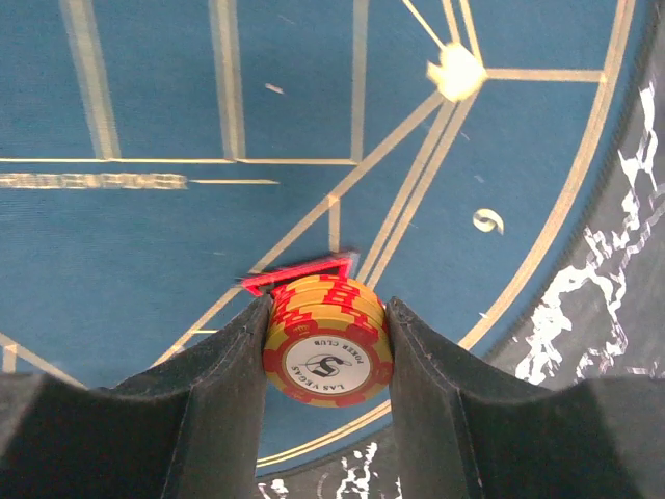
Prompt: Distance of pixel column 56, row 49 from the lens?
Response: 18.1cm

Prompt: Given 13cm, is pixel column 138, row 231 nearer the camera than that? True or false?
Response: false

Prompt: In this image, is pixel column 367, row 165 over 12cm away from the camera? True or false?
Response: true

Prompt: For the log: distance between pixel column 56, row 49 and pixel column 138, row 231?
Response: 9.0cm

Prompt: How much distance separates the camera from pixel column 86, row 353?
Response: 24.8cm

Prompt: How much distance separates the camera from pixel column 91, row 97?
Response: 18.9cm

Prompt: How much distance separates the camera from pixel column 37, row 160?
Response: 20.0cm

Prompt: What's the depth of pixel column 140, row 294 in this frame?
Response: 23.3cm

